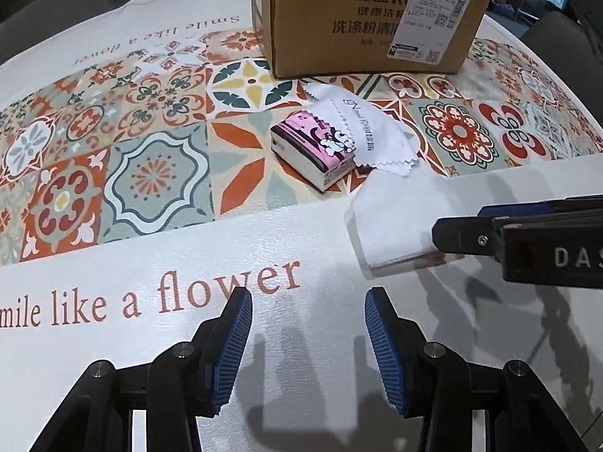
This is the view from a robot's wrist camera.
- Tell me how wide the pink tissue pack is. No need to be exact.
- 0.04 metres
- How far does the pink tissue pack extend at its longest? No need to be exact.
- 0.06 metres
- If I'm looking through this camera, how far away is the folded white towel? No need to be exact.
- 0.17 metres
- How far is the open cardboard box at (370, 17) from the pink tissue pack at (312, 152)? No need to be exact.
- 0.16 metres
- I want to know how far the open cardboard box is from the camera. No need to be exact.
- 0.22 metres
